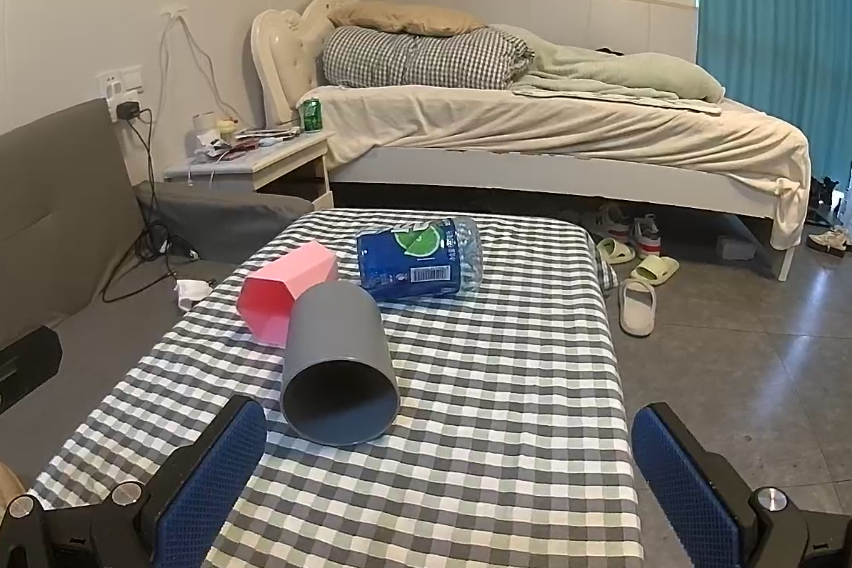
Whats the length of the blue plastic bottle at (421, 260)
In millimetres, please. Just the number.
112
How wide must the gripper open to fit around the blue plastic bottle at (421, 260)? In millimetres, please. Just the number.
66
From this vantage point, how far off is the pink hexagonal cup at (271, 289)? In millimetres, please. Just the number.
331
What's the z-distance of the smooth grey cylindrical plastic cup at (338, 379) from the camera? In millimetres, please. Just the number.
300
